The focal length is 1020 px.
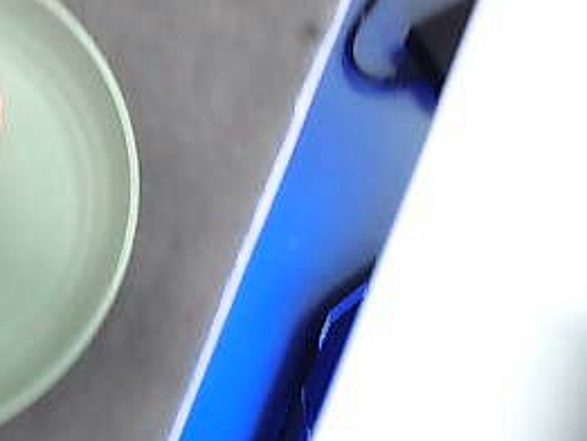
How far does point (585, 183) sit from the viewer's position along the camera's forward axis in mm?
423

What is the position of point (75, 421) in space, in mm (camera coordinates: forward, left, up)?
(390, 85, -79)

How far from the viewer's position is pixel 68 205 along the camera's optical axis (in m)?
0.406

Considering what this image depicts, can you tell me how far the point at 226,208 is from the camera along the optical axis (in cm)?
41.5

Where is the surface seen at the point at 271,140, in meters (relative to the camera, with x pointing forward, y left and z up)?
(0.423, 0.009, 0.033)

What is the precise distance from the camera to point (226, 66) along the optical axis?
16.93 inches

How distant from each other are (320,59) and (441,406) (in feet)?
0.497

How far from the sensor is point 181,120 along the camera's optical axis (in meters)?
0.423

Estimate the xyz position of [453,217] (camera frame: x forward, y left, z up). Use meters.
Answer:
(0.416, -0.064, 0.001)

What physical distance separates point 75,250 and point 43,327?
0.033 meters

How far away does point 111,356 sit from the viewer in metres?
0.397

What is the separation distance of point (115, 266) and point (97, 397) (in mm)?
52

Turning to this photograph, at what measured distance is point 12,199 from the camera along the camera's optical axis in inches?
15.99

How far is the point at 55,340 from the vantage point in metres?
0.387

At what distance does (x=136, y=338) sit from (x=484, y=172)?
0.512 ft

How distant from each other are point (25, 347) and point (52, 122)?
3.66 inches

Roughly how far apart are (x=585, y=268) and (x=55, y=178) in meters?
0.216

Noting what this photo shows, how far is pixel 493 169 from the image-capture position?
0.422 m
